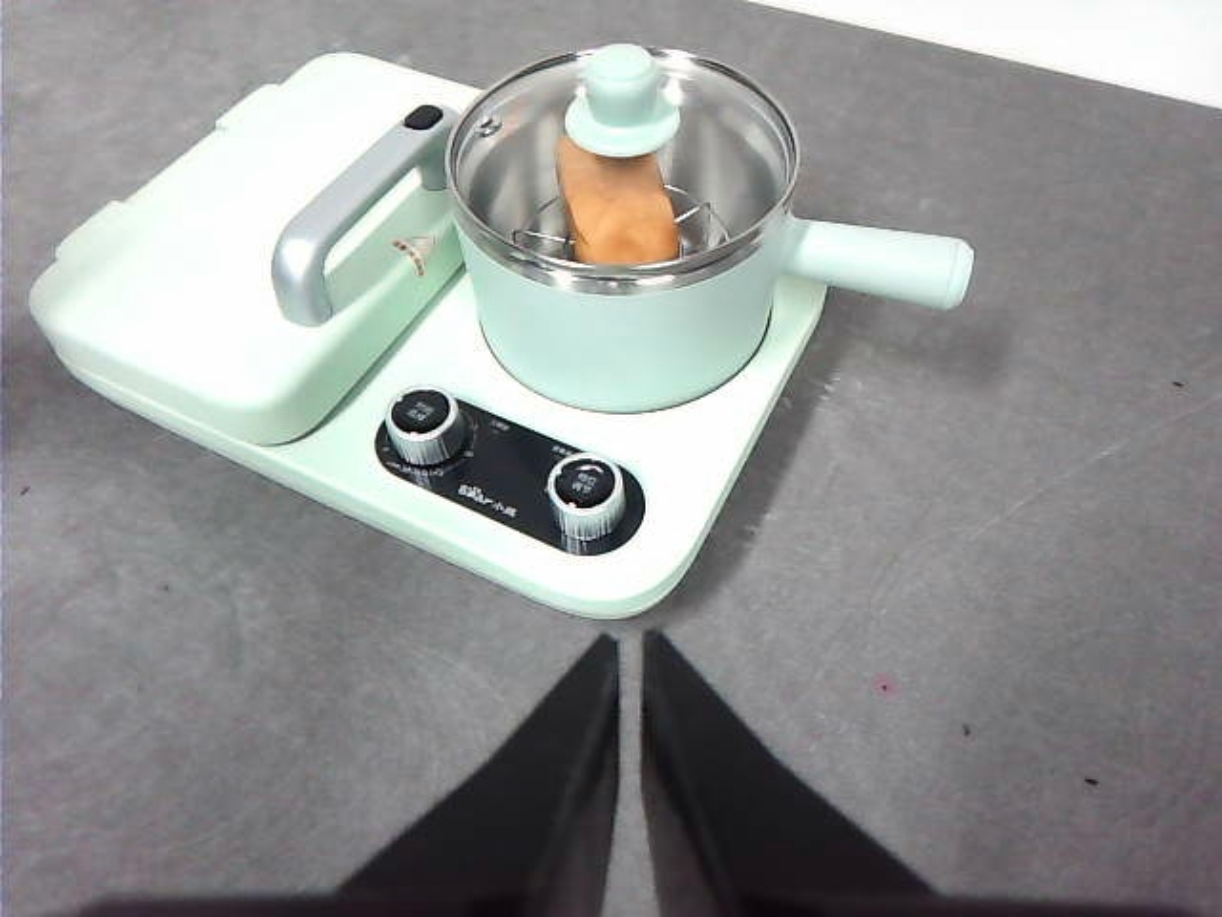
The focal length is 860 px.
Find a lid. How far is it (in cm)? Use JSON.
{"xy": [623, 144], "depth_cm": 36.2}
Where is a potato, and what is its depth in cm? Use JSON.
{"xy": [615, 205], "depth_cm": 38.1}
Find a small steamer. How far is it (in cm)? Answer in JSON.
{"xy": [642, 325], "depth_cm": 36.2}
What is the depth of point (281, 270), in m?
0.385
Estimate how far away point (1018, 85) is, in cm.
65.3
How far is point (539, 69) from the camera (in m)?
0.410
